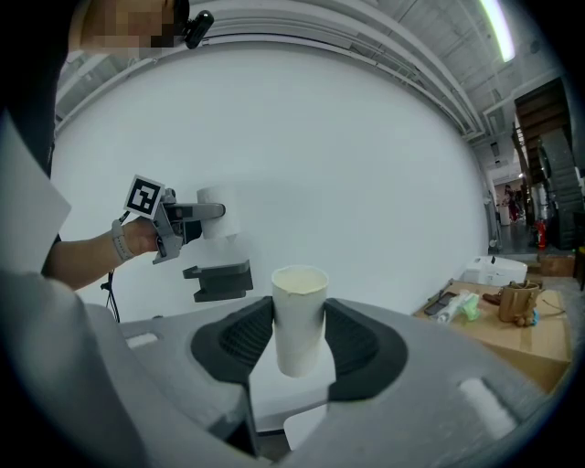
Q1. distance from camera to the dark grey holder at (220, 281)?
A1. 38.6 centimeters

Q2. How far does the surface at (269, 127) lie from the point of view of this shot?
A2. 44.7 centimeters

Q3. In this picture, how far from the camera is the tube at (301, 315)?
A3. 9.7 centimeters

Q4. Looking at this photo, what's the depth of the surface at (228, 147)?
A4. 41.4 centimeters

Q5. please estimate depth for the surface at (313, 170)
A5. 47.2 centimeters

